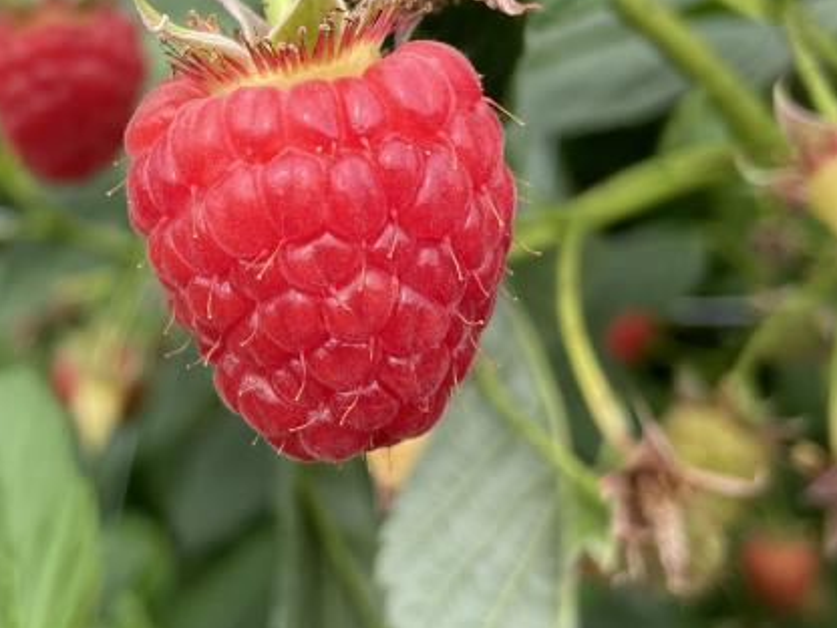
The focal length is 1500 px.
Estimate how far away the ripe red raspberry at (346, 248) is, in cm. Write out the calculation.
Opposite edges: (343, 37), (343, 463)
True size ≈ 2.3 cm
Size in the image = 463 - 37 = 426 px
Depth = focal length * true size / size in the image = 1500 * 2.3 / 426 = 8.1 cm
